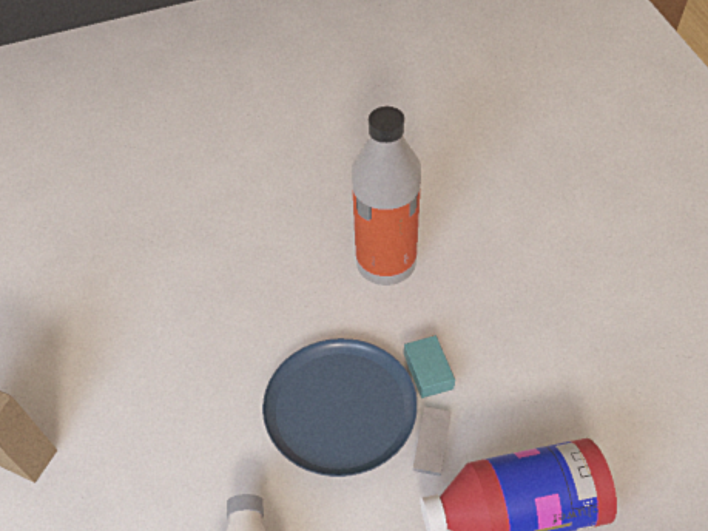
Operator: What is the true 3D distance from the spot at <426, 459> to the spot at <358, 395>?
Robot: 3 inches
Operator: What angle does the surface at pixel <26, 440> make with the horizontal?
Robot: 90 degrees
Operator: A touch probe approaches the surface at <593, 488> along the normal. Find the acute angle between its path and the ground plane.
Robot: 62 degrees
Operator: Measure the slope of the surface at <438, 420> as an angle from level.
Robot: 0 degrees
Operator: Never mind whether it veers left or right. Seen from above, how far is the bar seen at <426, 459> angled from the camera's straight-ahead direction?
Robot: 15 degrees
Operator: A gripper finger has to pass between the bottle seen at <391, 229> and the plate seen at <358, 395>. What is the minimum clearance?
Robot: 3 inches
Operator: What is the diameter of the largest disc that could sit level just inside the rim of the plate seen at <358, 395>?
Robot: 5 inches
